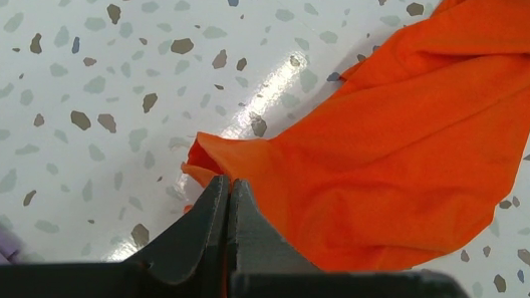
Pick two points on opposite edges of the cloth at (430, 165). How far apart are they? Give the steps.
True span ≈ 18.4 cm
Edge pixels: (366, 60), (474, 236)
Span in the image = √((474 − 366)² + (236 − 60)²) = 206 px
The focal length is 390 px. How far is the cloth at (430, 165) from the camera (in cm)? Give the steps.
Distance from the camera = focal length × true span / span in the image = 390 × 18.4 / 206 = 34.8 cm
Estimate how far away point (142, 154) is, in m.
0.341
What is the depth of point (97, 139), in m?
0.338
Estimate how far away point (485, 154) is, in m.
0.367
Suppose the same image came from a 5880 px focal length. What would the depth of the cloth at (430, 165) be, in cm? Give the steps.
Distance from the camera = focal length × true span / span in the image = 5880 × 18.4 / 206 = 525.2 cm
